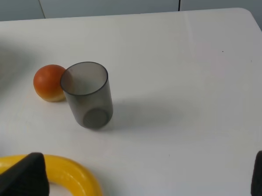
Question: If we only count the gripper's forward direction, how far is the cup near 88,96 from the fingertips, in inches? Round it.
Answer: 9

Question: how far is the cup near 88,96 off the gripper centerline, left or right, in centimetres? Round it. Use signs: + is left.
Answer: 7

